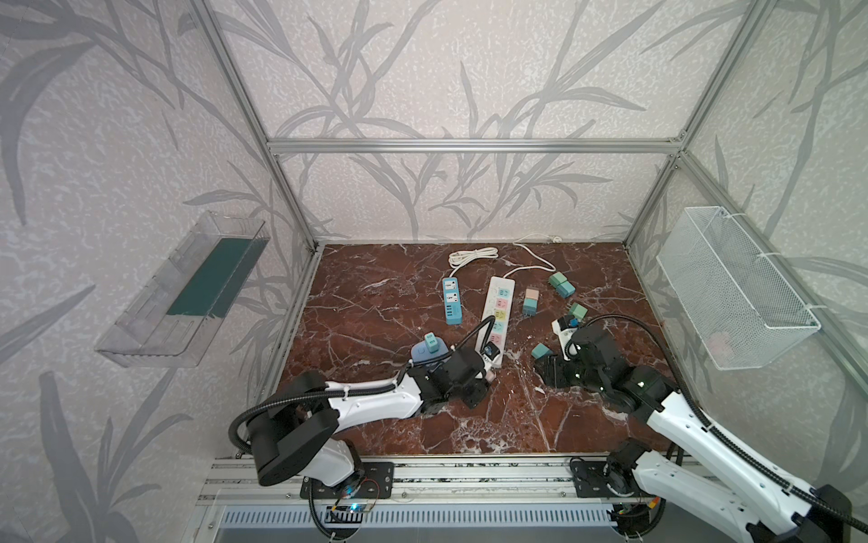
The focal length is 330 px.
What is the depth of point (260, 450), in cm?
43.9
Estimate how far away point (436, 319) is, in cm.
104.2
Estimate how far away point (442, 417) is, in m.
0.853
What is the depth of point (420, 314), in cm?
105.0
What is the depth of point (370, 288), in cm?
112.1
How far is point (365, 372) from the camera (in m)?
0.933
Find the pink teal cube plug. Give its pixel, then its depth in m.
(530, 306), 1.046 m
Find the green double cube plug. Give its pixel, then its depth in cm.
(564, 289), 108.2 cm
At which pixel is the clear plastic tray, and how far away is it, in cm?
(216, 262), 74.8 cm
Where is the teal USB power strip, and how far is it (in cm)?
(450, 286), 108.9 cm
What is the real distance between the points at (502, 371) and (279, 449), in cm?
61.6
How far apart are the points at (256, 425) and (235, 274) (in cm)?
34.4
